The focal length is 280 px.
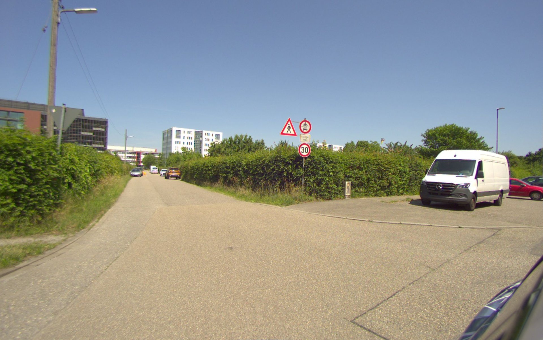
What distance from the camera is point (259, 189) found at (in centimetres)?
1373

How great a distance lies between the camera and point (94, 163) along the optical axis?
39.5 ft

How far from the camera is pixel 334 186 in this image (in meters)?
13.1

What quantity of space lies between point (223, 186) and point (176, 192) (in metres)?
3.11

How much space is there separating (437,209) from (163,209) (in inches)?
395

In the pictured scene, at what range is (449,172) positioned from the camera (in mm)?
12134

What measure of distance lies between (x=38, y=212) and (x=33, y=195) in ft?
1.32

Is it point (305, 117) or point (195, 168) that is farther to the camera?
point (195, 168)

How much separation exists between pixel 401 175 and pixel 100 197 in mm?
15673

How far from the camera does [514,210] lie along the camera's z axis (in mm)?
12017

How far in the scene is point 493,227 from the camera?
778cm

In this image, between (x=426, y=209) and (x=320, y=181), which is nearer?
(x=426, y=209)

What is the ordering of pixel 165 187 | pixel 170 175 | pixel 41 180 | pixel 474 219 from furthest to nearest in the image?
pixel 170 175 > pixel 165 187 > pixel 474 219 > pixel 41 180

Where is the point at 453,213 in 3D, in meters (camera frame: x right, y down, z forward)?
(6.39, 1.56, 9.69)

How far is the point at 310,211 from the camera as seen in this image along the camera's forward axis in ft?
30.9

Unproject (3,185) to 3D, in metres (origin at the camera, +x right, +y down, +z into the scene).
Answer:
(-5.49, 0.37, 5.83)

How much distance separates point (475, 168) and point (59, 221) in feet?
48.5

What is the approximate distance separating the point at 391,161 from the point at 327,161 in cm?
566

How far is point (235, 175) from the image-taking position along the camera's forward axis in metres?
17.6

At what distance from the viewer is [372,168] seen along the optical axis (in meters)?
14.9

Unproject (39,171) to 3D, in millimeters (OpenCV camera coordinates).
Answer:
(-5173, 103, 6360)

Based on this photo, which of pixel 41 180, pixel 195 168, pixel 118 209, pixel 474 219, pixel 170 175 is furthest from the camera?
pixel 170 175

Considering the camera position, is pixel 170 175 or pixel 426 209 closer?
pixel 426 209
